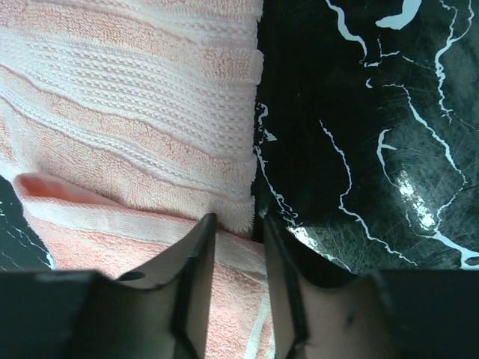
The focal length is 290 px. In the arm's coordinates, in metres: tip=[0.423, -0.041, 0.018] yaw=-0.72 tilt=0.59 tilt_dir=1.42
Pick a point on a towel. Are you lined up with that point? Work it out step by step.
Towel: pixel (127, 95)
Where the gripper would land: (240, 219)
Error right in the image ~ -0.051 m
Error up in the image ~ 0.061 m
Image right, in the arm's axes = (cos(yaw), sin(yaw)) = (cos(-0.72), sin(-0.72)) = (0.752, -0.659)
Image up, in the arm's axes = (-sin(yaw), cos(yaw)) = (0.659, 0.752)
Move = error right * image right + error up * image up = -0.051 * (0.752, -0.659) + 0.061 * (0.659, 0.752) = (0.002, 0.079) m
Goal = tip + move = (0.423, -0.041) + (0.002, 0.079) = (0.425, 0.038) m
Distance to move = sqrt(0.002**2 + 0.079**2) = 0.079 m
Lined up (within 0.02 m)? 0.079 >= 0.02, so no
